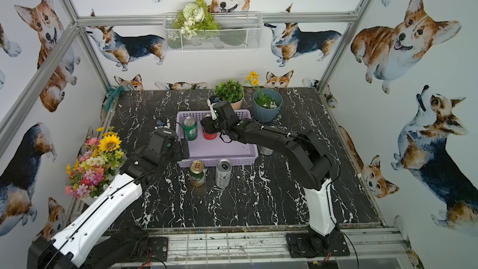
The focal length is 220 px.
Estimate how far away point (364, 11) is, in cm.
91.4
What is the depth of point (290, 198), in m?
0.865
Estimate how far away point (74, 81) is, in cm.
93.2
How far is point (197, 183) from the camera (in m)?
0.888
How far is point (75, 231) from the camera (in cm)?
42.2
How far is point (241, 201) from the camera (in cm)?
86.0
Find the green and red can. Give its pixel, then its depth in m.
(197, 171), 0.824 m
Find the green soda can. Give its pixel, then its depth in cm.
(190, 125), 95.8 cm
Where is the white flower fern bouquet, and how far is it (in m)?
(194, 17), 0.796 m
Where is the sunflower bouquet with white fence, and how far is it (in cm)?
(101, 159), 77.9 cm
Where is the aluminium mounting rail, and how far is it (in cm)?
(186, 247), 76.4 cm
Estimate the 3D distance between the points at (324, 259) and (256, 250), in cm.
22.5
